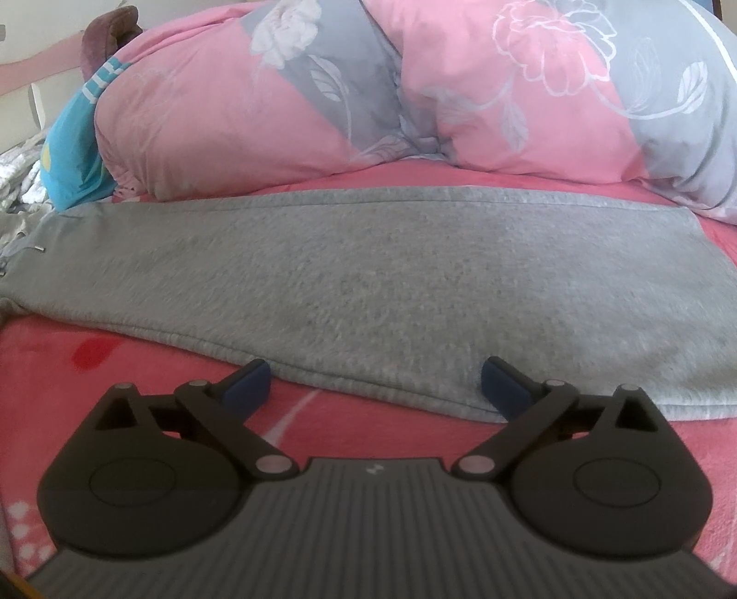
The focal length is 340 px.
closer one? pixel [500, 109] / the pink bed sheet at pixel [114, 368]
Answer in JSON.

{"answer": "pink bed sheet at pixel [114, 368]"}

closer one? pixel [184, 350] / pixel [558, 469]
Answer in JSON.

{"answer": "pixel [558, 469]"}

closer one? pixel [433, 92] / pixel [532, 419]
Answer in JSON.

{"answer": "pixel [532, 419]"}

